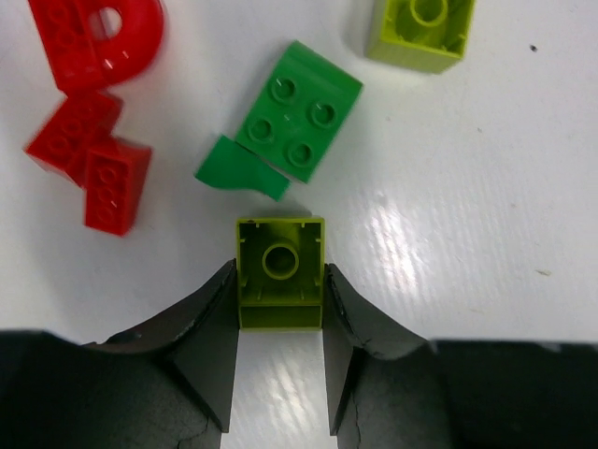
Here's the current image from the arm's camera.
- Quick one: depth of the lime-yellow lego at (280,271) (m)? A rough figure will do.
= 0.14
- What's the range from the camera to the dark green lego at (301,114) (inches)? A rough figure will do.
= 5
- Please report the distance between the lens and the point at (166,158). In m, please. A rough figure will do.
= 0.14
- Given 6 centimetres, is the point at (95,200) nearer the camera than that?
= no
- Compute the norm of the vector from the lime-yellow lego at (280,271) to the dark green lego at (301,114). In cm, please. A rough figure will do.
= 6
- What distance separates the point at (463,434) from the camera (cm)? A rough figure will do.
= 3
